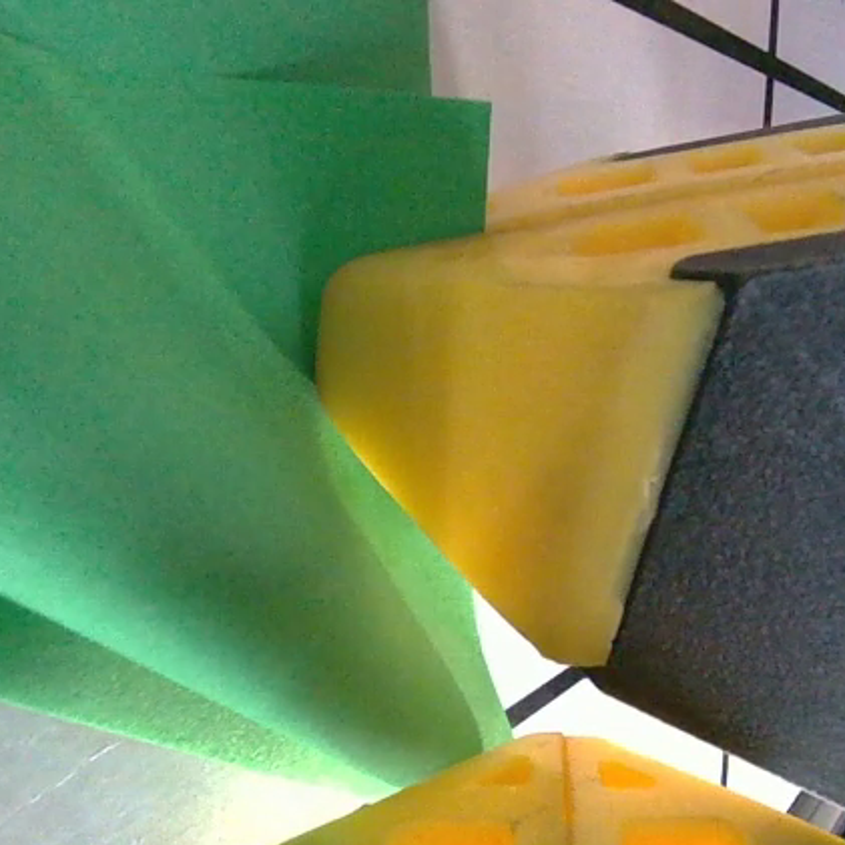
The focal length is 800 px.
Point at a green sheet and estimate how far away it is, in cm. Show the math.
Pixel: (155, 552)
Opposite edges: (205, 79), (205, 753)
Apparent size = 753 - 79 = 674 px
Real size ~ 5.9 cm
Depth = focal length * real size / apparent size = 800 * 5.9 / 674 = 7.0 cm
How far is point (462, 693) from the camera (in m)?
0.097
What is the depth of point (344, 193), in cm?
7.4
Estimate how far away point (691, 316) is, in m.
0.050
